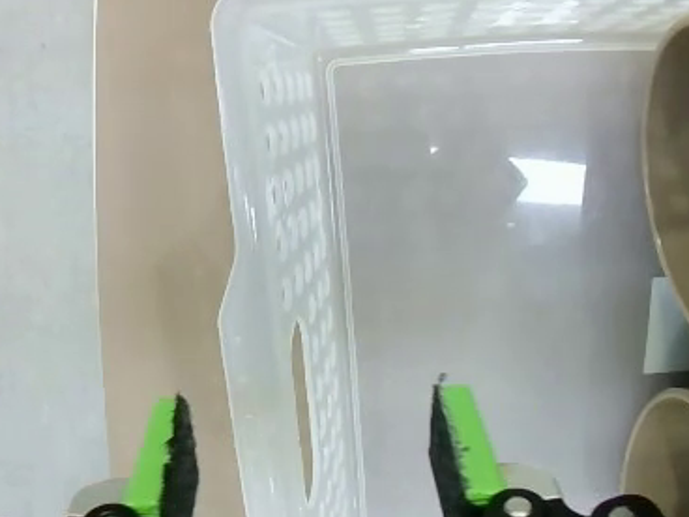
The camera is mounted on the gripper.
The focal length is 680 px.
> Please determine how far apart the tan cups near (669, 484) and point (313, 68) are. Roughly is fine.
18 cm.
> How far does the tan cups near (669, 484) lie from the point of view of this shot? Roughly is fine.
20 cm.
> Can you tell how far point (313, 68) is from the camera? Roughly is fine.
20 cm.
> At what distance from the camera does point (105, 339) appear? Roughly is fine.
24 cm.
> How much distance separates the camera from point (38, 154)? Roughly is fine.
110 cm.
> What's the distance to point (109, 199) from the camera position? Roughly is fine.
22 cm.
